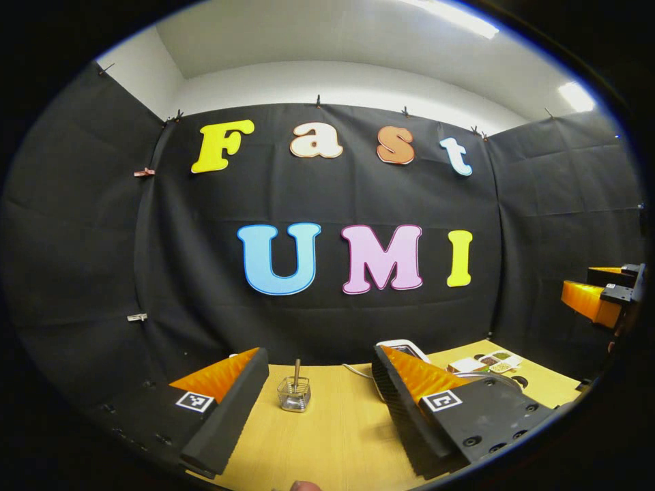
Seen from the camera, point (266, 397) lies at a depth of 50.9 cm.
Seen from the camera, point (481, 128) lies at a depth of 105.3 cm.
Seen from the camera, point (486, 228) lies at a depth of 96.1 cm.
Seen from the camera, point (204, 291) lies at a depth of 77.8 cm.
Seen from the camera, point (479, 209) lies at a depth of 96.4 cm.
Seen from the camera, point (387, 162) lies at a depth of 92.1 cm.
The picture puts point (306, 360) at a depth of 83.3 cm.
